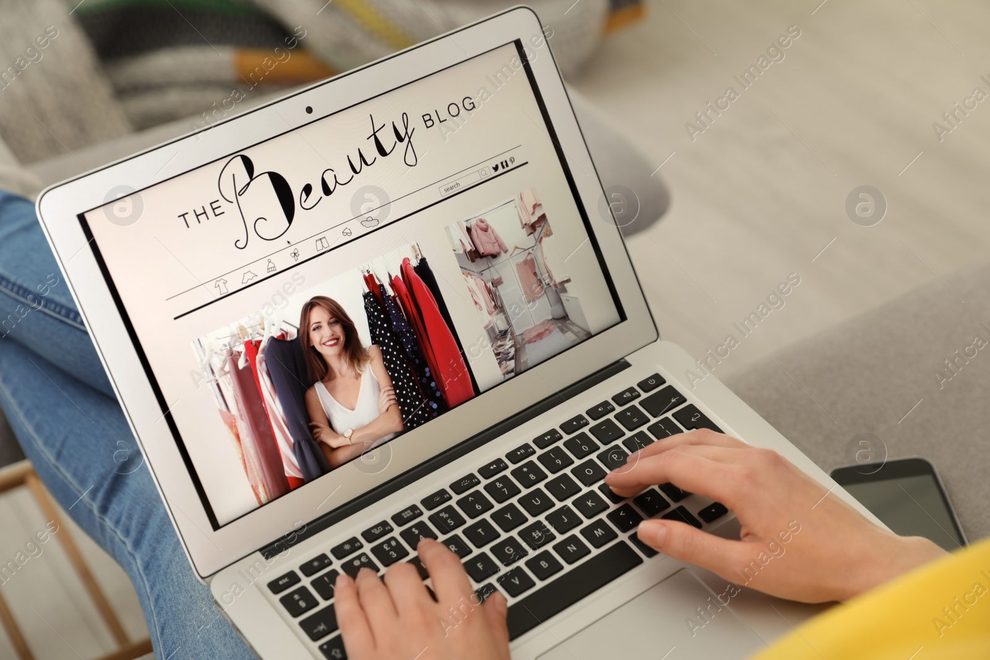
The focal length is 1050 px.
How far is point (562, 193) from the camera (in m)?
0.66
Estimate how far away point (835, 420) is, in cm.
71.8
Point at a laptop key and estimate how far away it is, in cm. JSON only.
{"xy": [570, 588], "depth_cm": 57.2}
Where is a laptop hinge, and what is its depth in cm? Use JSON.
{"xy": [443, 459], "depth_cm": 63.6}
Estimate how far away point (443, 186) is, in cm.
63.3
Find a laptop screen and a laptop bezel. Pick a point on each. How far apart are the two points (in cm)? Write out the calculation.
Laptop screen: at (356, 277), depth ≈ 61.7 cm
Laptop bezel: at (255, 125), depth ≈ 59.6 cm
Difference in the image plane ≈ 10.1 cm
Depth difference = 61.7 − 59.6 = 2.1 cm
Total distance = √(difference in the image plane² + depth difference²) = √(10.1² + 2.1²) = 10.3 cm
